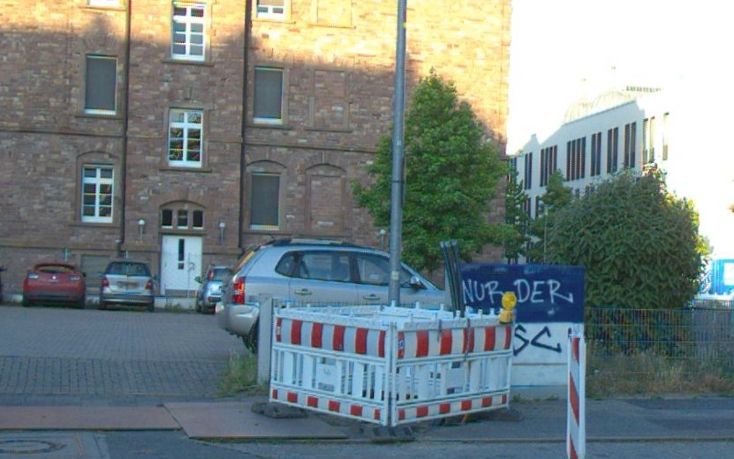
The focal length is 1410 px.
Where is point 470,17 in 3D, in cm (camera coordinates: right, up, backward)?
(407, 789, -5556)

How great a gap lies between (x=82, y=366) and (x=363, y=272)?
4.41 m

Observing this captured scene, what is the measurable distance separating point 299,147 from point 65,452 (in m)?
42.8

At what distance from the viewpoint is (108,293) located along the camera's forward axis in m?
44.7

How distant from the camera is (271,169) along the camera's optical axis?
179ft

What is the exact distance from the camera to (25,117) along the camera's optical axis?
52957mm

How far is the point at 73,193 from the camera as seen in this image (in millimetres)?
53155

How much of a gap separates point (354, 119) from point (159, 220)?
8127 millimetres

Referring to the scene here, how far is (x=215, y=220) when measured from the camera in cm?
5328

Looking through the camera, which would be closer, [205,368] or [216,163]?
[205,368]

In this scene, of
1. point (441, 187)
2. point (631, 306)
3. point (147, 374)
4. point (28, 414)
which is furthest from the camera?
point (441, 187)

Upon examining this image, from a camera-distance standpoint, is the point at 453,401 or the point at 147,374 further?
the point at 147,374

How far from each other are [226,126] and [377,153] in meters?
7.64

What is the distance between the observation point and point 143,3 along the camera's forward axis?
5303 cm

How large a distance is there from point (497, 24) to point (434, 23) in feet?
8.25

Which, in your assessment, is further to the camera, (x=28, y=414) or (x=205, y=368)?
(x=205, y=368)

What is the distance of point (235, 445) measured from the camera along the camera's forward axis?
500 inches

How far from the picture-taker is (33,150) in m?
52.9

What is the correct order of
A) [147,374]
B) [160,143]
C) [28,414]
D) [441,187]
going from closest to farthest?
[28,414]
[147,374]
[441,187]
[160,143]

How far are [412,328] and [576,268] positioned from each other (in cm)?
410

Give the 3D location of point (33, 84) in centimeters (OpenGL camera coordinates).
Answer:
(-1192, 498, -5299)

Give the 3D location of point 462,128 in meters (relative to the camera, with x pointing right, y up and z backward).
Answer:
(3.23, 3.23, -47.52)

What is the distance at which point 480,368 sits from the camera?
49.5ft
